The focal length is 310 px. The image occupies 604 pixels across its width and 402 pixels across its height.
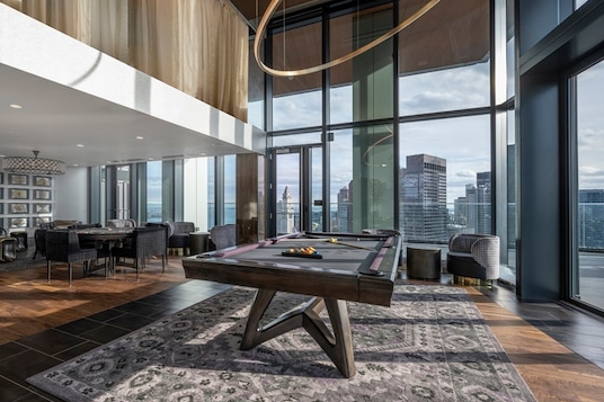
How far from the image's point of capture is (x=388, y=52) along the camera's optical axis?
6.53 m

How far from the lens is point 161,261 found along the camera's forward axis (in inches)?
254

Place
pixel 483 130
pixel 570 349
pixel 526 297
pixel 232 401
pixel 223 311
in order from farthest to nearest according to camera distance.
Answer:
pixel 483 130 > pixel 526 297 > pixel 223 311 > pixel 570 349 > pixel 232 401

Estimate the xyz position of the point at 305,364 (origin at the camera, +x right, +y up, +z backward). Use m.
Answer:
(0.02, -1.27, -2.38)

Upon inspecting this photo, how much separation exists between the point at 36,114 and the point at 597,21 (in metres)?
6.41

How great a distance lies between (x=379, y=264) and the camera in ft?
7.11

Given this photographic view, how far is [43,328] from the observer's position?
295 cm

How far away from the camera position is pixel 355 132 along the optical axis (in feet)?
22.2

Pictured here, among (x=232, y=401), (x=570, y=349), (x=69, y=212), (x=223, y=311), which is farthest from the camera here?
(x=69, y=212)

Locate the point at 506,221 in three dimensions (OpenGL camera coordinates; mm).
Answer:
(3529, -359, -5597)

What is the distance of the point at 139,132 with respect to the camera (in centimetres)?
510

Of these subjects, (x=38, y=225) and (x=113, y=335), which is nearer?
(x=113, y=335)

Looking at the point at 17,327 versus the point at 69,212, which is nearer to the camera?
the point at 17,327

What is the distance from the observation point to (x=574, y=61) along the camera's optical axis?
154 inches

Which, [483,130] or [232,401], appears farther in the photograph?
[483,130]

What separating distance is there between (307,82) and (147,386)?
677 centimetres

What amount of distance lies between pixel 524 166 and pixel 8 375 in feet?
18.7

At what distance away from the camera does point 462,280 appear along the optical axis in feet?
16.6

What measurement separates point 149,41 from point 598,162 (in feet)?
19.8

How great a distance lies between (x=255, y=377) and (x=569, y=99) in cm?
492

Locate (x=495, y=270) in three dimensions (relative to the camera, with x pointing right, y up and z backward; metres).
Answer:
(2.88, -1.05, -4.81)

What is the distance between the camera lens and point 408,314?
140 inches

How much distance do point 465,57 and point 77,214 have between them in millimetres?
11964
